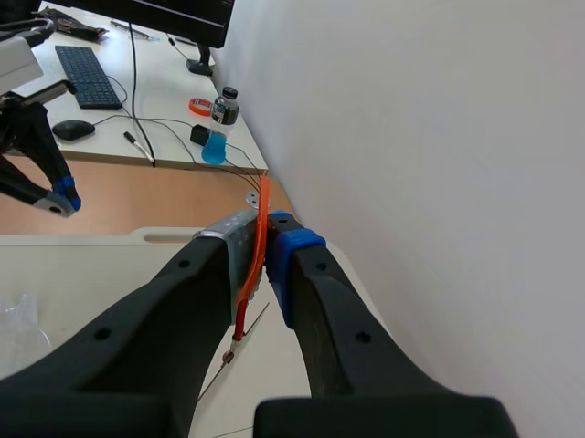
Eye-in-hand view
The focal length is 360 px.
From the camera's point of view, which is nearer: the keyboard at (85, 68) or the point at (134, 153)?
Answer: The point at (134, 153)
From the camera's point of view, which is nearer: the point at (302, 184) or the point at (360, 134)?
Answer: The point at (360, 134)
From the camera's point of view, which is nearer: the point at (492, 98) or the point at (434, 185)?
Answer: The point at (492, 98)
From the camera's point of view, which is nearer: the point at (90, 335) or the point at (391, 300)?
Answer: The point at (90, 335)
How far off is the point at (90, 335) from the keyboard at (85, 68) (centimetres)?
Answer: Roughly 133.8cm
